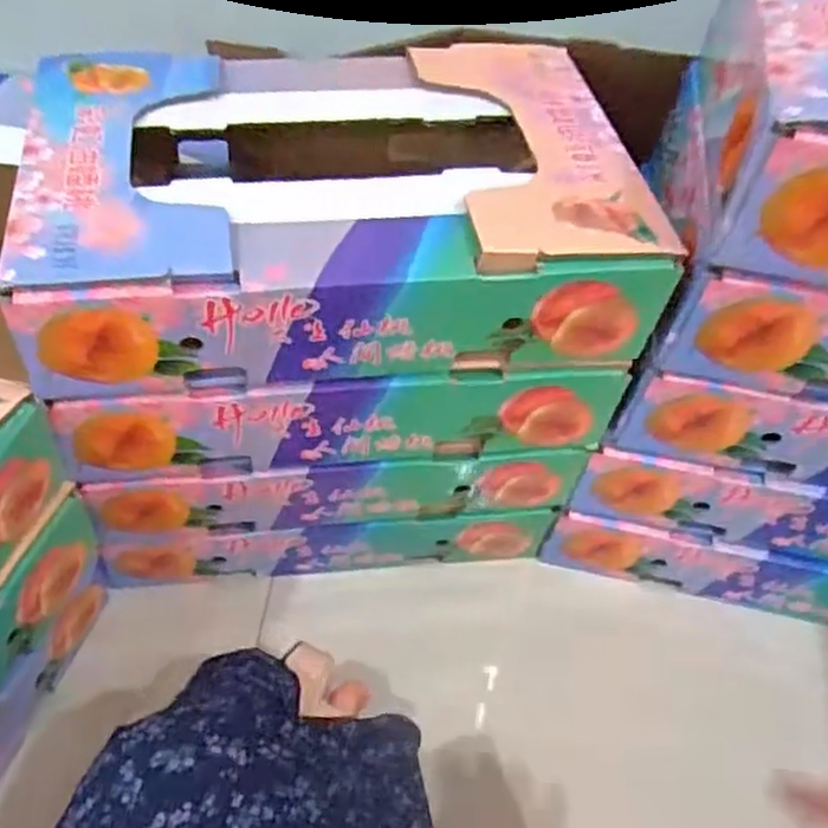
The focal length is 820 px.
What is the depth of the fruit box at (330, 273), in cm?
57.5
